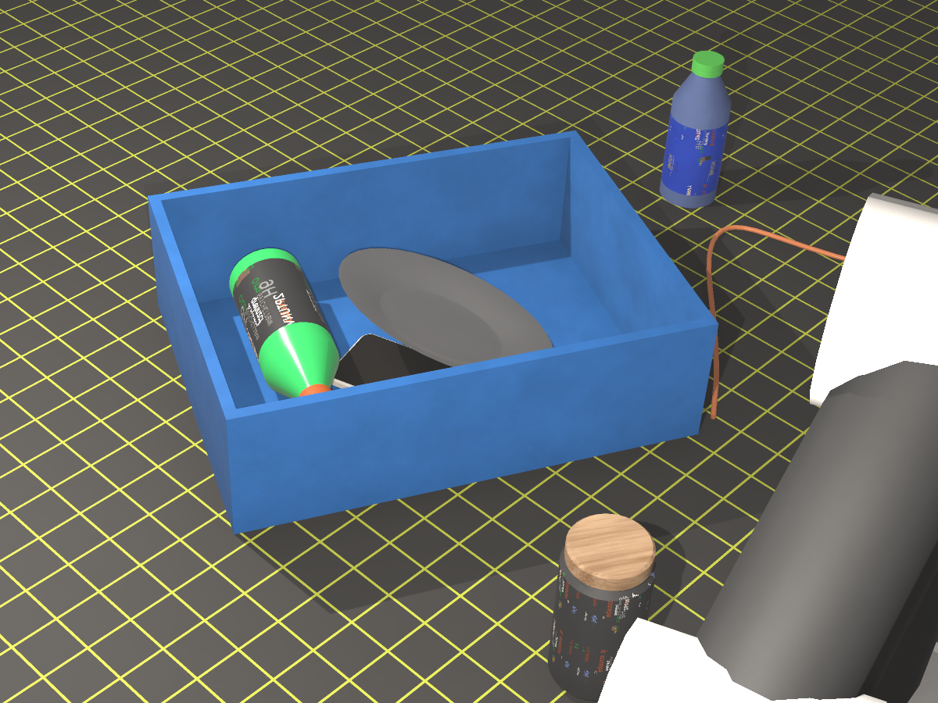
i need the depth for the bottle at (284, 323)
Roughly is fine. Depth: 1.3 m.
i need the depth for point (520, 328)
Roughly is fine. Depth: 1.5 m.
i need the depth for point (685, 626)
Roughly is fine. Depth: 1.2 m.
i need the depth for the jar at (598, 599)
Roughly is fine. Depth: 1.1 m.
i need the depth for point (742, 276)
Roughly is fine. Depth: 1.5 m.
